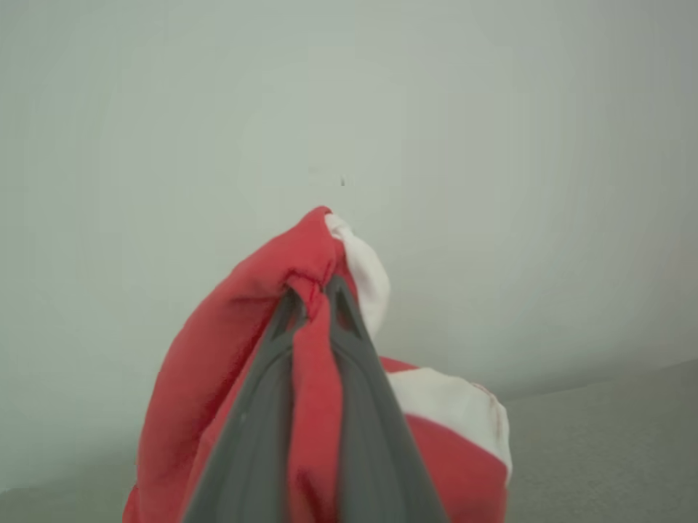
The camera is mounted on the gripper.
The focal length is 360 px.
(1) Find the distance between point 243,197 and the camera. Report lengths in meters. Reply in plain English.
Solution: In this image, the depth of point 243,197 is roughly 0.390 m.
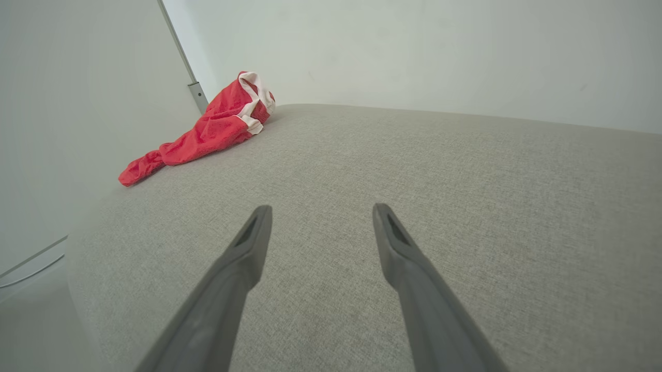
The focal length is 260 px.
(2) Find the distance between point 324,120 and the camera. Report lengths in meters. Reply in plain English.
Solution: In this image, the depth of point 324,120 is roughly 0.407 m.
